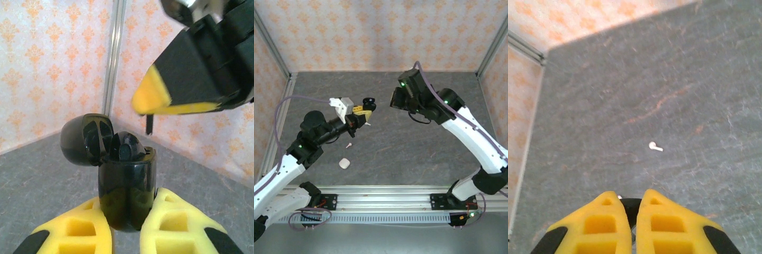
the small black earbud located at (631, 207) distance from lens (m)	0.08
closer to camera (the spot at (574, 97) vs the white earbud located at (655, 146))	white earbud located at (655, 146)
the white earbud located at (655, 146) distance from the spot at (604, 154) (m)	0.14
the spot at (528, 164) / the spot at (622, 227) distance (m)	0.68
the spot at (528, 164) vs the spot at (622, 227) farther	spot at (528, 164)
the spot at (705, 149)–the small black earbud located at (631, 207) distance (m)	0.37
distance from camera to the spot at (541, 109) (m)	0.70
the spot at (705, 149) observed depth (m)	0.42
